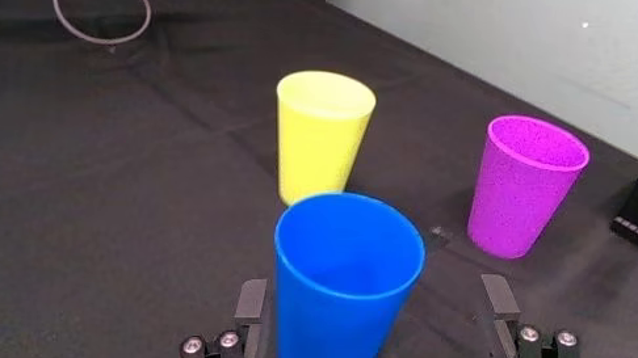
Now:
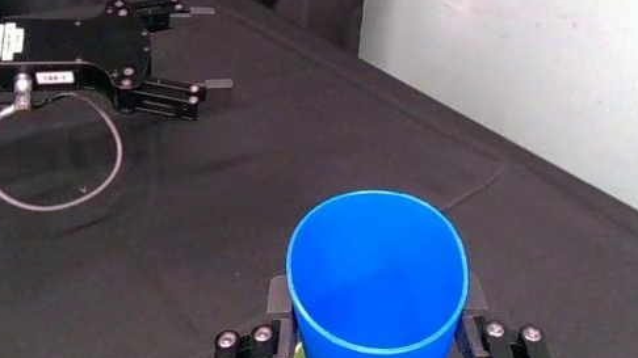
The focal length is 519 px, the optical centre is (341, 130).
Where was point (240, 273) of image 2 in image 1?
[233, 102]
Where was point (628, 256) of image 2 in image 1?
hidden
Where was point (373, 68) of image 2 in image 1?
[336, 8]
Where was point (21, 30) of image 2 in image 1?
out of view
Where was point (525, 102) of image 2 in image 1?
[459, 57]
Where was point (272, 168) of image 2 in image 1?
[255, 54]
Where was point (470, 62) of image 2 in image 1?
[417, 24]
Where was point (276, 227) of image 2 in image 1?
[258, 83]
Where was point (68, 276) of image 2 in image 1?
[108, 91]
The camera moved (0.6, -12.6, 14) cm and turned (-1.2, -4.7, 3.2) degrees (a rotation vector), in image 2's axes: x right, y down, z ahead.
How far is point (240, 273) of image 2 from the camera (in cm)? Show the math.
Same point in image 1: (233, 102)
Lens distortion: small
Without the rotation = (233, 102) rotated by (1.2, 4.7, -3.2) degrees = (275, 96)
Disparity in y = 96 - 273 = -177 px
Pixels from centre = 96 - 130 = -34 px
Depth = (focal length * move down - pixels from centre * move ahead) / disparity = (519 * (-12.6) - (-34) * 14) / (-177) = (-6539.4 - (-476)) / (-177) = -6063.4 / (-177) = 34.3 cm
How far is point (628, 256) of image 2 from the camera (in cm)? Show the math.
Same point in image 1: hidden, so can't triangulate
Depth: about 38.3 cm
